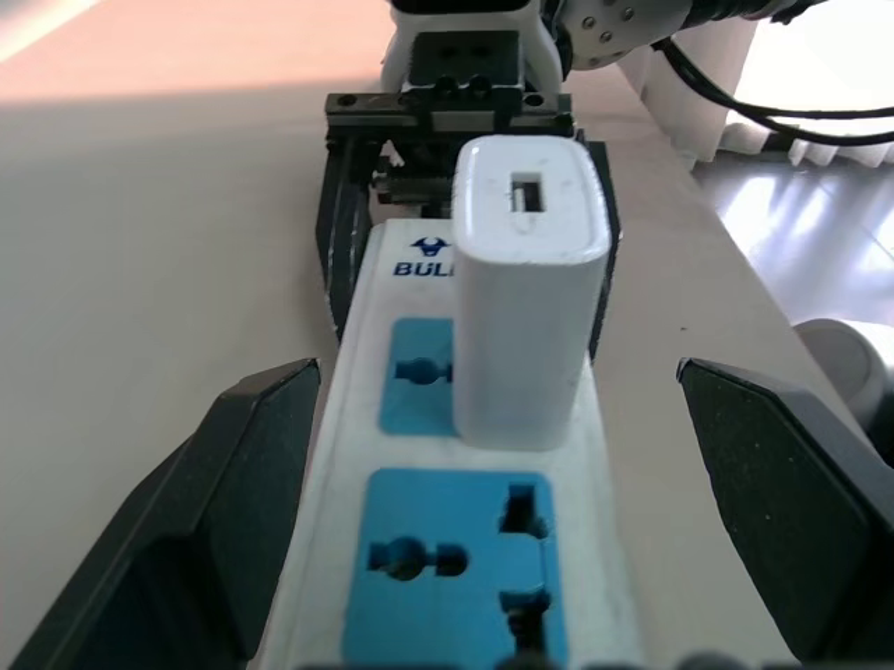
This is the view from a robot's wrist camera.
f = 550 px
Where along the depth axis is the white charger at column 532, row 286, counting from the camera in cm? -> 7.8 centimeters
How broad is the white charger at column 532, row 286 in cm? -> 2.1 centimeters
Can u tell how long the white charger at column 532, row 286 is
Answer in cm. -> 5.6 centimeters
